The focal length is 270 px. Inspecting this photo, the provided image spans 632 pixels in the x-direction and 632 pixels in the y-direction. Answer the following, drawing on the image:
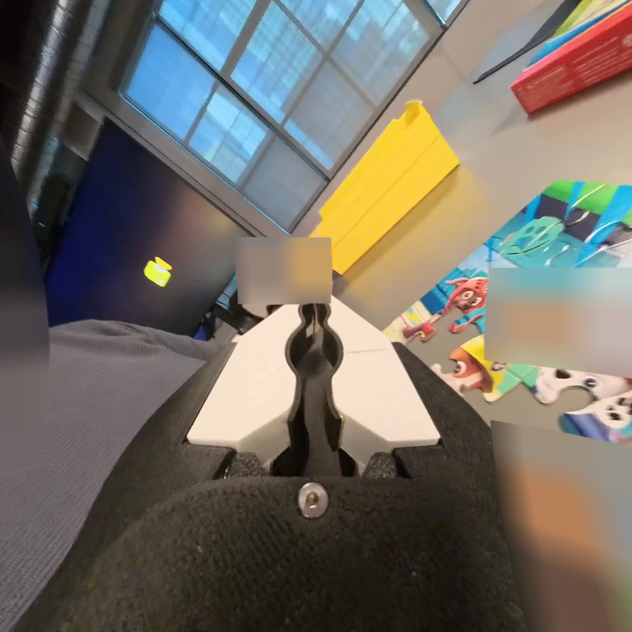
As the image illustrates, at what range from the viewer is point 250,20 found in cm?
233.8

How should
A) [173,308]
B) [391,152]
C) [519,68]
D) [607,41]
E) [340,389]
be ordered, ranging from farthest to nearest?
1. [173,308]
2. [519,68]
3. [391,152]
4. [607,41]
5. [340,389]

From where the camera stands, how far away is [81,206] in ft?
5.03

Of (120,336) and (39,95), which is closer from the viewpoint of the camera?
(120,336)

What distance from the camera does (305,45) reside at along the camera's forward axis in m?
2.40

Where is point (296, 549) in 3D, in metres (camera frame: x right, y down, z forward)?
(-0.003, 0.039, 0.044)

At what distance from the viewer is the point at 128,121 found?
256.6 cm

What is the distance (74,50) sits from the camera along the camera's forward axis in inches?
74.54

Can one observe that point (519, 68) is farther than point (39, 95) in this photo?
No

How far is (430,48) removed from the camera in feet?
7.73

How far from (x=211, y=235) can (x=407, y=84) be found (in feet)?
7.78

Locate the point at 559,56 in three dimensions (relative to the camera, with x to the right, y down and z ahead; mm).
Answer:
(227, -242, 247)

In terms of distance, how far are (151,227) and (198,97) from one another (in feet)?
6.14

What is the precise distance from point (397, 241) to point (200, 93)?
318.8 cm

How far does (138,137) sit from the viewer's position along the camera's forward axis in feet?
8.58

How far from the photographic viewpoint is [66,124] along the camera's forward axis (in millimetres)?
2245

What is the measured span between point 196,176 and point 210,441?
3.34 meters

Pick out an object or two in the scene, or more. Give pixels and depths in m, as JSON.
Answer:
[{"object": "red box", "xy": [574, 68], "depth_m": 0.244}, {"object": "ribbed grey fabric", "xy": [103, 393], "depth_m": 0.267}, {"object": "yellow plastic block", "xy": [386, 191], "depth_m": 0.426}, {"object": "grey table", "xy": [393, 283], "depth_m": 0.336}, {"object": "partly assembled jigsaw", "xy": [471, 301], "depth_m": 0.207}]
